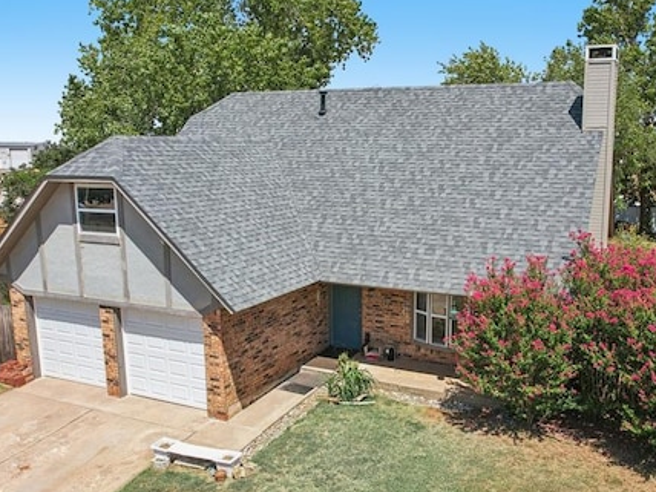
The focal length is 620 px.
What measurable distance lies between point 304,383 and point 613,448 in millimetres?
7321

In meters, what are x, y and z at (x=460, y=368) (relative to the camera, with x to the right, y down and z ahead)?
(2.80, 2.59, 12.87)

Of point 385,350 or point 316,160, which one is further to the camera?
point 316,160

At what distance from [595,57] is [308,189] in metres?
8.73

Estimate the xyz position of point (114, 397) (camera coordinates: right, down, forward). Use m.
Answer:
(-5.15, 3.69, 15.44)

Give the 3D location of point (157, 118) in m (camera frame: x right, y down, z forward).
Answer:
(-8.33, -6.22, 31.57)

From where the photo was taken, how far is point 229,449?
12.5m

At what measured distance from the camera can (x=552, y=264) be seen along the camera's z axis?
1395cm

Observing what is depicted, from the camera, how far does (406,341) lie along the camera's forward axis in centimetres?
1646

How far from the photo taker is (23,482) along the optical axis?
11.8 meters

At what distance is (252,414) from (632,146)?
28.3 m

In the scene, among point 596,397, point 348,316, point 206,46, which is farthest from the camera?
point 206,46

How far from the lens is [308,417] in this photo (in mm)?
13784

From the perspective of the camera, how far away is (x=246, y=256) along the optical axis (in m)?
14.6

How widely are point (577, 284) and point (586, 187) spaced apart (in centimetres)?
355

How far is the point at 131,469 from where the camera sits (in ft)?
39.4

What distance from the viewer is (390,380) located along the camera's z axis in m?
15.1

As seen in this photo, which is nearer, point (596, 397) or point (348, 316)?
point (596, 397)

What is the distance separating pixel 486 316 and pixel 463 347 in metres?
0.88

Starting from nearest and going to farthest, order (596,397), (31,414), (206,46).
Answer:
(596,397), (31,414), (206,46)

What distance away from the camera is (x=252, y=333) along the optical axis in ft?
47.8

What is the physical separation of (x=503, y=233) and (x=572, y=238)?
2.07 meters

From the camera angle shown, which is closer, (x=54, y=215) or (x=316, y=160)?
(x=54, y=215)
